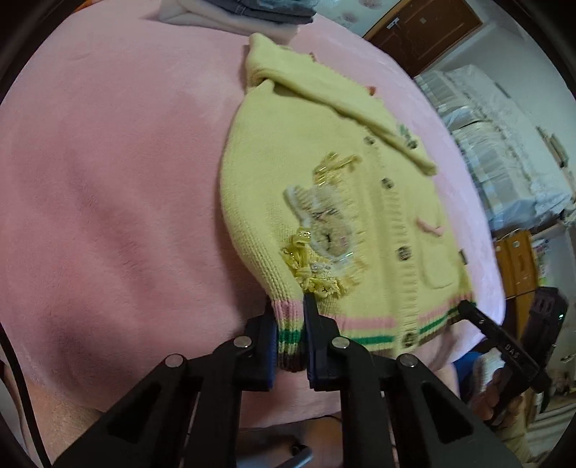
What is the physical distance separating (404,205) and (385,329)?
12.9cm

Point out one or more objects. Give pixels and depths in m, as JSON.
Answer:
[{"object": "pink blanket", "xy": [107, 180], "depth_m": 0.088}, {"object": "yellow cardigan", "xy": [324, 187], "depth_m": 0.151}]

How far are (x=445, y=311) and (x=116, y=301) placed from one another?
28.5 centimetres

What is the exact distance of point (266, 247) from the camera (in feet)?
0.359

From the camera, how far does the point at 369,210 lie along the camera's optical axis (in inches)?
6.80

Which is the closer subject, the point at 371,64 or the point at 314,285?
the point at 314,285

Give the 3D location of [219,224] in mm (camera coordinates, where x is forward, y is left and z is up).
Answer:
(113, 36, 10)

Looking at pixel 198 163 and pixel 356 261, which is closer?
pixel 198 163

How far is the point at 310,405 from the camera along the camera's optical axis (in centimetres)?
11.2

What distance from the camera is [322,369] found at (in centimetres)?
6.4

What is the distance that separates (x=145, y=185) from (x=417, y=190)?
0.282m

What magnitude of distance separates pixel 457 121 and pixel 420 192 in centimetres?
153.3

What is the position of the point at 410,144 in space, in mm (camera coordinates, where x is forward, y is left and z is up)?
(283, -195, 157)

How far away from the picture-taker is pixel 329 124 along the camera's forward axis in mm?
190

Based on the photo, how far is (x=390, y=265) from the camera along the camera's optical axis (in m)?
0.161

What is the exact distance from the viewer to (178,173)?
0.110m

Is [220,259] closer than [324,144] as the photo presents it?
Yes

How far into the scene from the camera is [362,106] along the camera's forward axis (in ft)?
0.808
